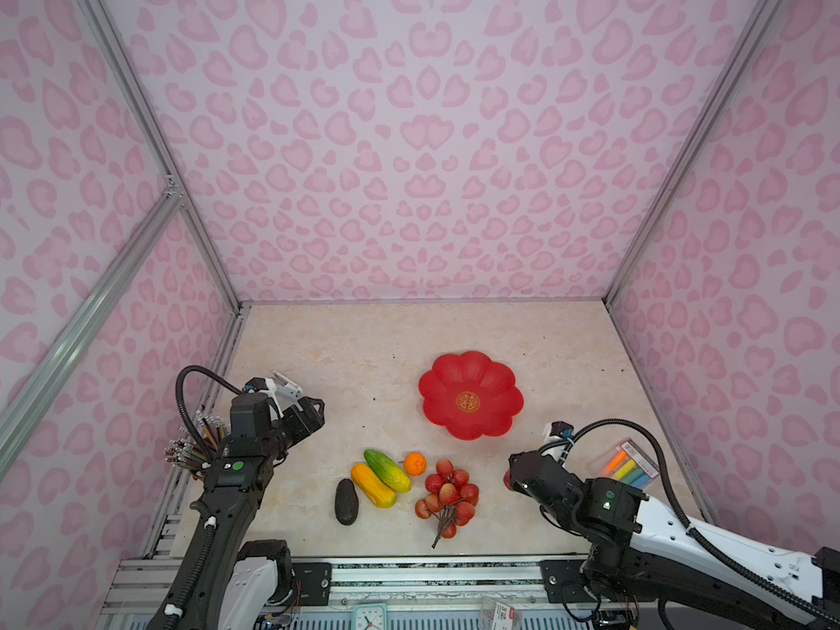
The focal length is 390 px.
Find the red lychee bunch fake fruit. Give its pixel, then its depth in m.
(450, 498), 0.766 m
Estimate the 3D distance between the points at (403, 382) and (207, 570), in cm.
65.3
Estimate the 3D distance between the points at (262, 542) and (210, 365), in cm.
62.1
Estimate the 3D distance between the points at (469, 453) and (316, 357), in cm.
48.7
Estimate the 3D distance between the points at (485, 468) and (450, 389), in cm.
21.8
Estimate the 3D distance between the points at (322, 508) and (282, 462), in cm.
20.3
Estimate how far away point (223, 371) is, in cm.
109.9
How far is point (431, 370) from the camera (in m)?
1.020
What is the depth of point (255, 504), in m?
0.560
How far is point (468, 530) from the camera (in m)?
0.810
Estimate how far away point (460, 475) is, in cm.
81.3
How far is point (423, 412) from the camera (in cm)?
93.8
